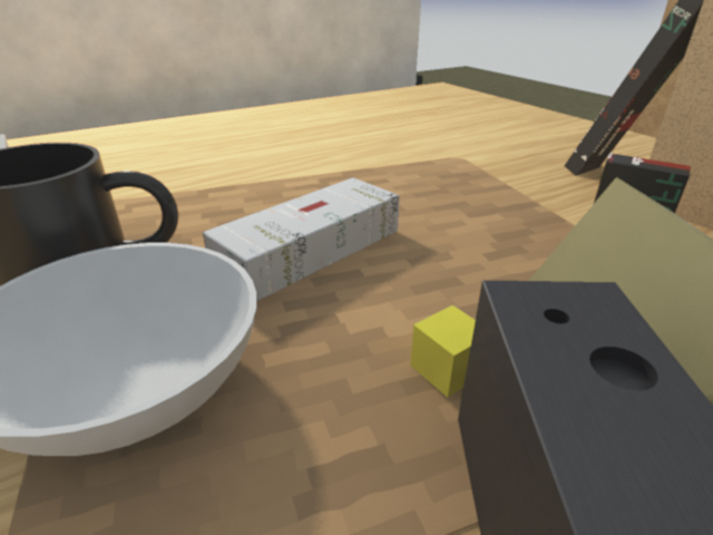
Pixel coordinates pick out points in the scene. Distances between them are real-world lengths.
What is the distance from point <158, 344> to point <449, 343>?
15 centimeters
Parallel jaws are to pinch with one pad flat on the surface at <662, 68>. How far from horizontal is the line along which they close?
21 degrees
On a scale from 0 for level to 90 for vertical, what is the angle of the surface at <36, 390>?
35 degrees
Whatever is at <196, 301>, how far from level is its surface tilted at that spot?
50 degrees
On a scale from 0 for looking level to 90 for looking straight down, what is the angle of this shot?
32 degrees
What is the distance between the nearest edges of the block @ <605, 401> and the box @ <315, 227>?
14 centimeters
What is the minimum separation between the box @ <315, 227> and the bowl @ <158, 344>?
2 centimeters
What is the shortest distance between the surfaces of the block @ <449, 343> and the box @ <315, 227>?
10 centimeters
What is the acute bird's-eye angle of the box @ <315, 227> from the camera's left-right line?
45 degrees
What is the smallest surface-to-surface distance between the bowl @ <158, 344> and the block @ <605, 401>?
9 centimeters
